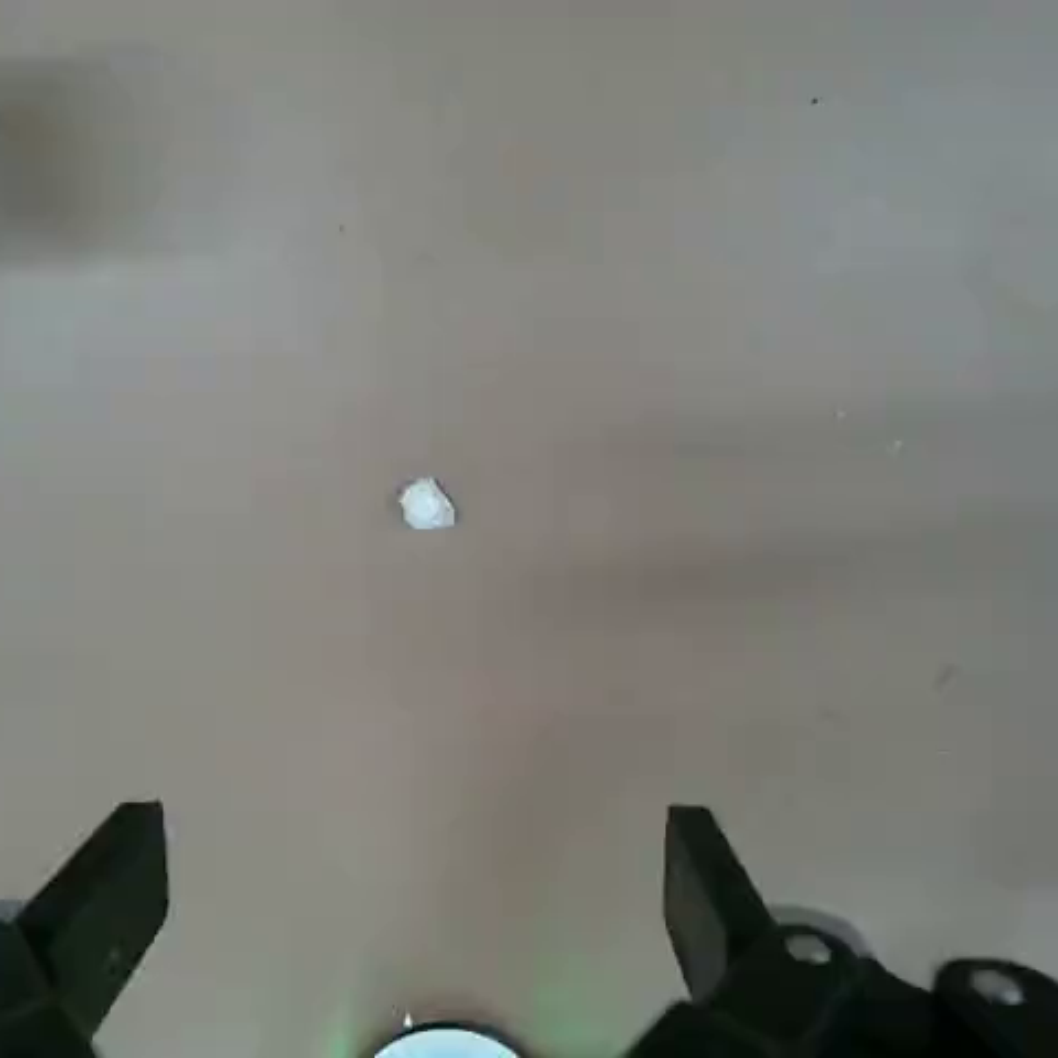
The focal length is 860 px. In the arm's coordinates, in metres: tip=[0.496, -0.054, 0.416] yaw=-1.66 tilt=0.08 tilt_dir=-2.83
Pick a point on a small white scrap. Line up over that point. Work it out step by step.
Small white scrap: at (426, 505)
Going straight down, the gripper lands at: (445, 494)
Error right in the picture ≈ -0.012 m
Error up in the picture ≈ -0.007 m
Picture right, in the arm's axes = (cos(yaw), sin(yaw)) = (cos(-1.66), sin(-1.66)) = (-0.089, -0.996)
Picture up, in the arm's axes = (-sin(yaw), cos(yaw)) = (0.996, -0.089)
Move = error right * picture right + error up * picture up = -0.012 * (-0.089, -0.996) + (-0.007) * (0.996, -0.089) = (-0.006, 0.013) m
Target = tip + move = (0.496, -0.054) + (-0.006, 0.013) = (0.490, -0.041) m
Length of the move = sqrt((-0.006)^2 + 0.013^2) = 0.014 m
Already lined up (within 0.02 m)? 0.014 < 0.02, so yes
